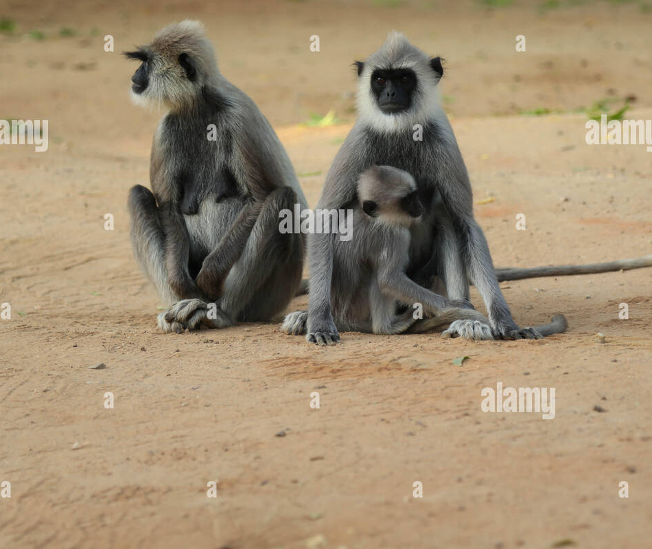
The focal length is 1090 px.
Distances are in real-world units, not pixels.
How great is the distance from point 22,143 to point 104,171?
5.26 ft

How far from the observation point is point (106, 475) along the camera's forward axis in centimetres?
425

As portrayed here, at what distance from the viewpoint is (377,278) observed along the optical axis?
6059mm

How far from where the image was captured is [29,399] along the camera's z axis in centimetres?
514

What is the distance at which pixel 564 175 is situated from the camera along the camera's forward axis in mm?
9435

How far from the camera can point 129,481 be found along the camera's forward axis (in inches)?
165

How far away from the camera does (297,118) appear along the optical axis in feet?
42.5

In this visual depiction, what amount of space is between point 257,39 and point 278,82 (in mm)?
2688

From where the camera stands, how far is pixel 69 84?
1404 cm

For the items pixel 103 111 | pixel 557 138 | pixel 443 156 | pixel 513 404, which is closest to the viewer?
pixel 513 404

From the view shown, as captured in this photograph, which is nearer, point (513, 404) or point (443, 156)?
point (513, 404)

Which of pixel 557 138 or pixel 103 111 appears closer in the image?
pixel 557 138

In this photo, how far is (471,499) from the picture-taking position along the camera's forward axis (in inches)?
150

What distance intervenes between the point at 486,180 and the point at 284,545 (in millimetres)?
6077

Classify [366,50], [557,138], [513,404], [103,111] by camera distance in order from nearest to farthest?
[513,404] < [557,138] < [103,111] < [366,50]

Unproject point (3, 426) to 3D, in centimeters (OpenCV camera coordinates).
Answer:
(-143, 67, 483)

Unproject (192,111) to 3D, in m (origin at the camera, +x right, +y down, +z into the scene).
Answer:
(-0.82, -1.00, 6.64)

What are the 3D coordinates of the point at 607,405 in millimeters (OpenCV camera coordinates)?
(1163, 543, 4537)

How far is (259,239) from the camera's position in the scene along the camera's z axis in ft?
21.2

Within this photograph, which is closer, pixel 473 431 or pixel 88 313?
pixel 473 431

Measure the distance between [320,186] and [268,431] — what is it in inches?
195

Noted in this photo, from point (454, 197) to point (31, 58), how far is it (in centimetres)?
1078

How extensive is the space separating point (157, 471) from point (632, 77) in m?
11.2
